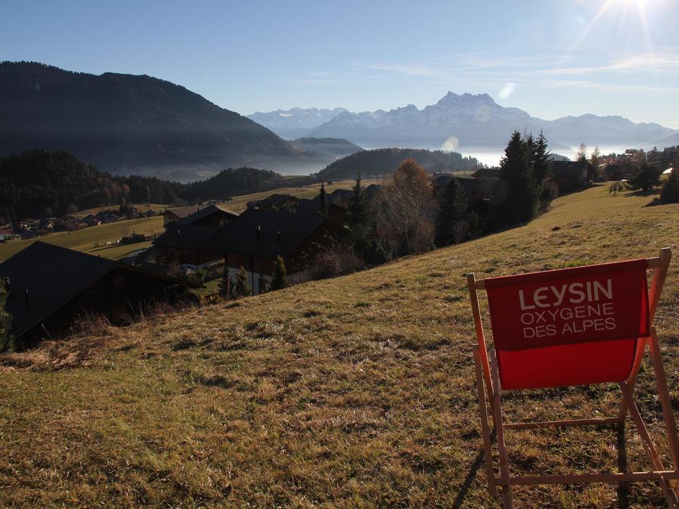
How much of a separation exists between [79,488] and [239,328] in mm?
6453

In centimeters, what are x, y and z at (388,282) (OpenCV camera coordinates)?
(150, 86, 1347)

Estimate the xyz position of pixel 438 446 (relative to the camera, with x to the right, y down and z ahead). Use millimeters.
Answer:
(1040, 2020, 4645)

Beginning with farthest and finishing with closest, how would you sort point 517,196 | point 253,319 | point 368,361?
point 517,196
point 253,319
point 368,361

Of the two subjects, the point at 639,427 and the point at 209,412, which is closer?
the point at 639,427

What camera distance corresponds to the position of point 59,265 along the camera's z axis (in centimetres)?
2258

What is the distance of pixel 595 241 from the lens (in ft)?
46.9

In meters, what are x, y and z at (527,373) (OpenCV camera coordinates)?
(1.59, 1.01, 3.74)

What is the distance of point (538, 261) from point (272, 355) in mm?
8666

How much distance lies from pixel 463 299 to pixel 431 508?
6.66 meters

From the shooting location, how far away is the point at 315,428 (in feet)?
17.8

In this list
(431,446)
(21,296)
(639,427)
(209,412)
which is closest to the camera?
(639,427)

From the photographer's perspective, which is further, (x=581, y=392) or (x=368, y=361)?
(x=368, y=361)

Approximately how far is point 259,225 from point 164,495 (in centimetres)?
3985

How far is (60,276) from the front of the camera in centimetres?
2159

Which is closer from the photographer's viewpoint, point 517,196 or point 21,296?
point 21,296

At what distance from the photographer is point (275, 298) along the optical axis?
14.7 m

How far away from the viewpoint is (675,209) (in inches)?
768

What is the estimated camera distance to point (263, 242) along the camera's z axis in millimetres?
40555

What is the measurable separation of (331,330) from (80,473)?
5487 millimetres

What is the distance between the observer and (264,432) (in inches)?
213

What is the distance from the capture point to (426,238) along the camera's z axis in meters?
35.8

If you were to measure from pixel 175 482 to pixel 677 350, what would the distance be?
626cm
